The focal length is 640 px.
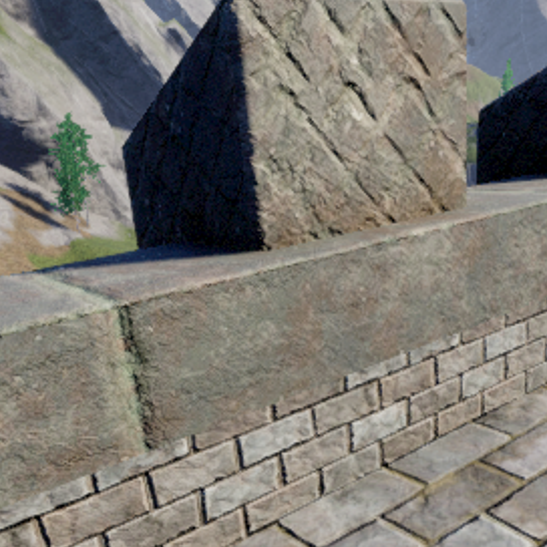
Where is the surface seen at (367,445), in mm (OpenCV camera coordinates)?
(430, 789, 2819)

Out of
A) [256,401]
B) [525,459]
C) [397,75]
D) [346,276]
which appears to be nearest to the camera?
[256,401]

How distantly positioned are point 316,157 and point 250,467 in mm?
1323

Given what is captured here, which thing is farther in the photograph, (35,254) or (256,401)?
(35,254)

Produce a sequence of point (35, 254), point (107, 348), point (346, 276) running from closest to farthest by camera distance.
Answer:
point (107, 348) < point (346, 276) < point (35, 254)

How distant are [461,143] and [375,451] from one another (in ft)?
5.31

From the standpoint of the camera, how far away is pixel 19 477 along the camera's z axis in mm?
1931

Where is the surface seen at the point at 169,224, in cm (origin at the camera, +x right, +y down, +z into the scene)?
(-51, -22, 331)

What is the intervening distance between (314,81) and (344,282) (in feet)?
2.75

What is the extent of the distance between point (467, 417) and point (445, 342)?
485mm

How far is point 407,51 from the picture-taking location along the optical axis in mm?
3051

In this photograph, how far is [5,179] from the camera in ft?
249

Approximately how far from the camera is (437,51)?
316cm

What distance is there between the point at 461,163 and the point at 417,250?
77 centimetres

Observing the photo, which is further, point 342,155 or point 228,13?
point 342,155

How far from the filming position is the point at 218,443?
235 cm

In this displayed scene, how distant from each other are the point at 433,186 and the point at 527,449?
1367 mm

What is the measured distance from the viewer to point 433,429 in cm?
308

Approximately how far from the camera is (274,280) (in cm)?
241

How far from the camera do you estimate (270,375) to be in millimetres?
2447

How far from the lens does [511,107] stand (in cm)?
499

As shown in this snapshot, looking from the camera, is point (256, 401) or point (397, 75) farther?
point (397, 75)

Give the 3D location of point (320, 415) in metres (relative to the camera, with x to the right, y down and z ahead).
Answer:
(0.20, 0.61, 2.63)
